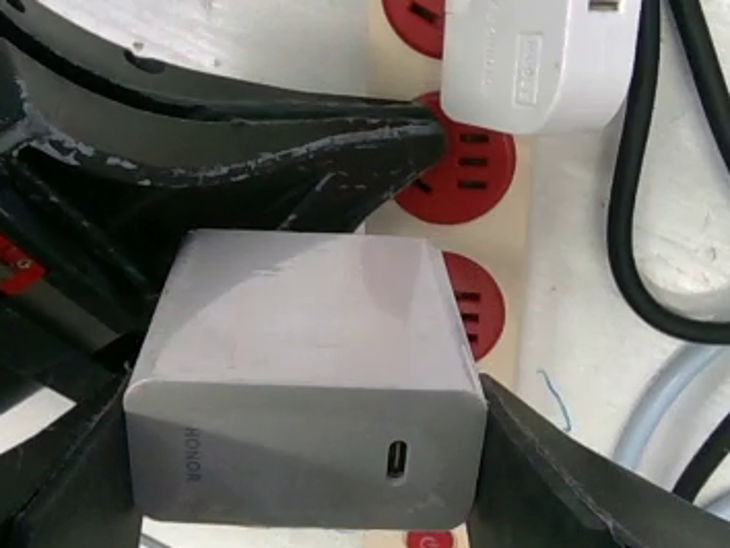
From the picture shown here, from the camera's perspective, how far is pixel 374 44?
0.218 m

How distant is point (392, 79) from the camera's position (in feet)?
0.717

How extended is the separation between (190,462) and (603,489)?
0.061 metres

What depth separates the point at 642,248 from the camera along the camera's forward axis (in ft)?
0.810

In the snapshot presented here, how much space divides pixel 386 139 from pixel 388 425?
8.8cm

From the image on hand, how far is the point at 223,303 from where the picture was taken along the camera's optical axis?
14.0 cm

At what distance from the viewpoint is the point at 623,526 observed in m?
0.080

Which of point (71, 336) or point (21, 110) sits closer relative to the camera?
point (21, 110)

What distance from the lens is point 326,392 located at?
0.119 meters

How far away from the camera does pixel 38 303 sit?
133mm

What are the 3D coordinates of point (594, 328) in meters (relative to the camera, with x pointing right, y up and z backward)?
(0.071, -0.017, -0.258)

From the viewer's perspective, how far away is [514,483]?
0.349ft

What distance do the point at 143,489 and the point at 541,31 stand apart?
112mm

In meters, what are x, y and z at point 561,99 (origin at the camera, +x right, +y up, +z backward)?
(0.037, 0.033, -0.159)

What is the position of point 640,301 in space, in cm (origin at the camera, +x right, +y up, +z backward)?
(7.9, -0.8, -23.7)

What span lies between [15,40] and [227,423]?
7.9cm

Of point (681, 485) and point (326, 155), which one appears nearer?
point (326, 155)

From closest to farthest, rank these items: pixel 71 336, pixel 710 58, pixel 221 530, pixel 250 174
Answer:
pixel 71 336 < pixel 250 174 < pixel 710 58 < pixel 221 530

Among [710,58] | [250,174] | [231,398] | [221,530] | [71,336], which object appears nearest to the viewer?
[231,398]

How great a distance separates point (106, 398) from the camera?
0.125 metres

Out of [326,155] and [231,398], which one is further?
[326,155]

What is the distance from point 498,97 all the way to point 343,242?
46 millimetres

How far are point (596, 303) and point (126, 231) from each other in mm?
157
